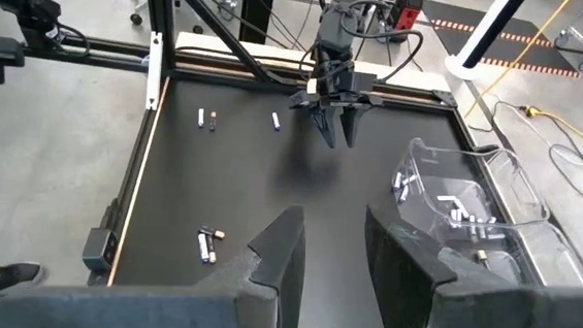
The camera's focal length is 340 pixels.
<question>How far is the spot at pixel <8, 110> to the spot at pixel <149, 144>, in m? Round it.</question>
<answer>around 1.5 metres</answer>
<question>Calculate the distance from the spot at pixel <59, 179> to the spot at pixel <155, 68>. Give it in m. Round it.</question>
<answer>around 1.1 metres</answer>
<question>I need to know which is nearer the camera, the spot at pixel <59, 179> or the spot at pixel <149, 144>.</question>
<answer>the spot at pixel <149, 144></answer>
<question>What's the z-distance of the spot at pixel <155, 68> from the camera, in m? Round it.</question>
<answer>around 0.7 metres</answer>
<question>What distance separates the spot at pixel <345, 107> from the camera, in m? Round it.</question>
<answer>around 0.6 metres</answer>
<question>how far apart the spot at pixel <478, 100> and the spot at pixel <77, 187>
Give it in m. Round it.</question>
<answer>around 2.6 metres</answer>
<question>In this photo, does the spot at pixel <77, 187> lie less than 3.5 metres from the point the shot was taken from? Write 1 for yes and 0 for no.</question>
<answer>1</answer>
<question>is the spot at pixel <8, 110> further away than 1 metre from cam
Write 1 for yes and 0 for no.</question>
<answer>1</answer>
